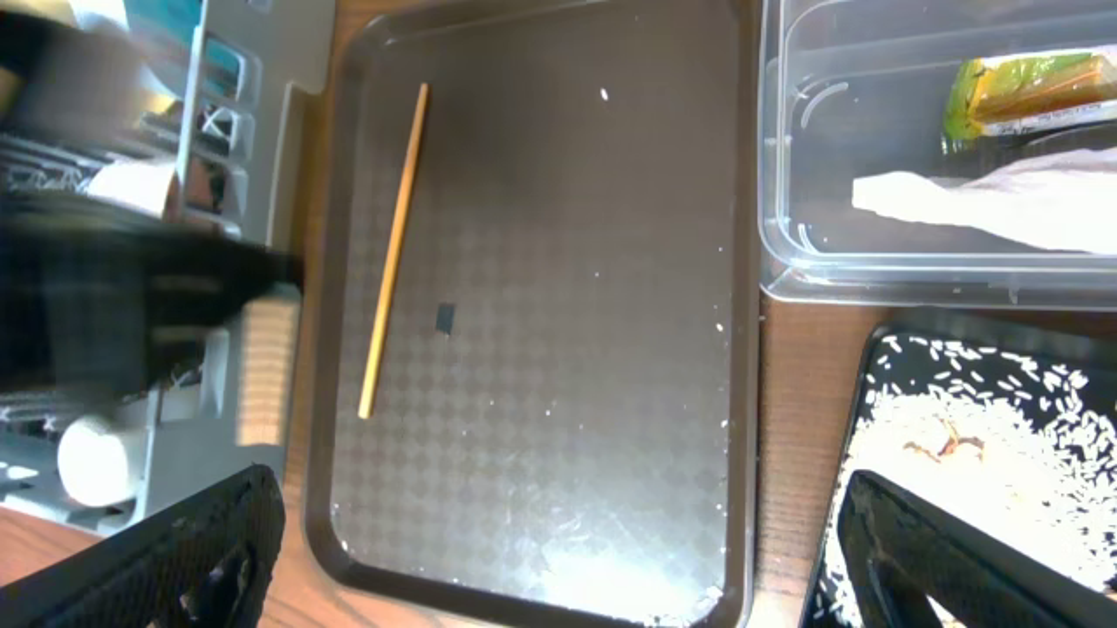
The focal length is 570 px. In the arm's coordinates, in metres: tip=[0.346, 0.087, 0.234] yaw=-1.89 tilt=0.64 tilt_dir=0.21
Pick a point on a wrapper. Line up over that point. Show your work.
Wrapper: pixel (1023, 91)
Going straight down, the gripper lands at: (706, 422)
Gap right in the image ≈ 0.147 m
Gap up in the image ≈ 0.154 m
Image right, in the arm's axes = (cos(yaw), sin(yaw)) = (cos(-1.89), sin(-1.89)) = (-0.314, -0.949)
Image up, in the arm's axes = (-sin(yaw), cos(yaw)) = (0.949, -0.314)
Move = gap right · image right + gap up · image up = 0.147 · (-0.314, -0.949) + 0.154 · (0.949, -0.314) = (0.100, -0.188) m
New position = tip + move = (0.346, 0.087) + (0.100, -0.188) = (0.446, -0.101) m
Length of the move = √(0.100² + (-0.188)²) = 0.213 m
Lined up already (within 0.02 m)? 0.213 ≥ 0.02, so no
